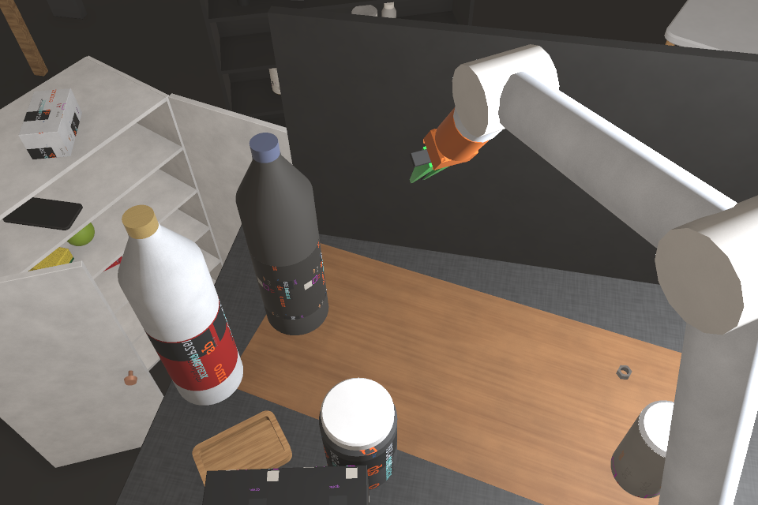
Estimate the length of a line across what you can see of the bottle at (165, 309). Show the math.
Actual span ≈ 8.5 cm
Edges: (140, 323), (212, 284)
Span in the image = √((212 - 140)² + (323 - 284)²) = 82 px
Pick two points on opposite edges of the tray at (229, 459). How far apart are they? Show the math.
Actual span ≈ 10.6 cm
Edges: (199, 474), (283, 433)
Span in the image = √((283 - 199)² + (474 - 433)²) = 93 px
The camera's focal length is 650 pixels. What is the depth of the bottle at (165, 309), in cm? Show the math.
Distance from the camera = focal length × actual span / span in the image = 650 × 8.5 / 82 = 67.4 cm
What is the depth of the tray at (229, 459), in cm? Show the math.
Distance from the camera = focal length × actual span / span in the image = 650 × 10.6 / 93 = 74.1 cm
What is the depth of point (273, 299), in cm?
83.5
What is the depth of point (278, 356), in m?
0.875
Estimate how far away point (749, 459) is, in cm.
77.6
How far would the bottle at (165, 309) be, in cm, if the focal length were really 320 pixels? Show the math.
Distance from the camera = focal length × actual span / span in the image = 320 × 8.5 / 82 = 33.2 cm
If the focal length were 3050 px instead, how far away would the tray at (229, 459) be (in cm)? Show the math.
Distance from the camera = focal length × actual span / span in the image = 3050 × 10.6 / 93 = 347.6 cm
